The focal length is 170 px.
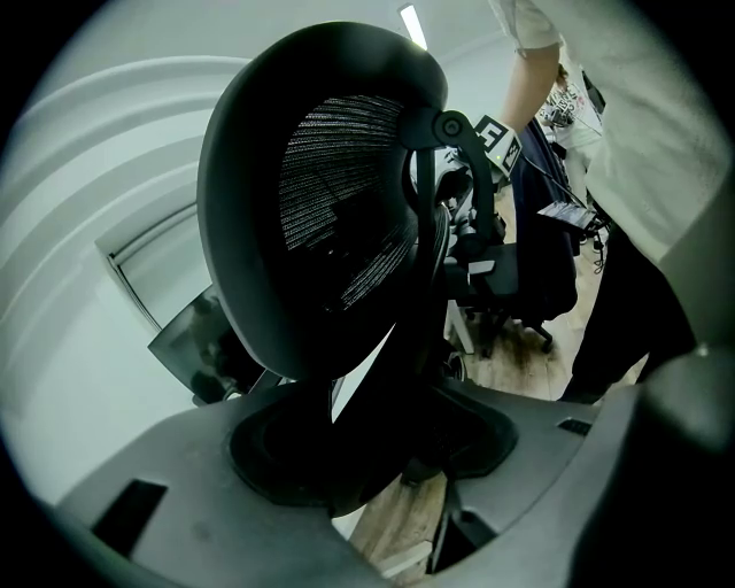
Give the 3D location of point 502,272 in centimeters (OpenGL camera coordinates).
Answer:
(61.2, 9.8, -69.0)

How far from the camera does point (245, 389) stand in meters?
0.46

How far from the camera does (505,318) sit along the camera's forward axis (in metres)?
0.91

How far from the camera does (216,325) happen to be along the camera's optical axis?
0.45m

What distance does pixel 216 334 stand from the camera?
44.2 cm

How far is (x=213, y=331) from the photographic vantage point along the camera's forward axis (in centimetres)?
43.6

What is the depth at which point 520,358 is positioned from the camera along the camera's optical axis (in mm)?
779

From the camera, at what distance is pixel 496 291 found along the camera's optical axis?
2.299ft

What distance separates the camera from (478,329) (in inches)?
43.85

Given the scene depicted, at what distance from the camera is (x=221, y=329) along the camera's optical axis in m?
0.46
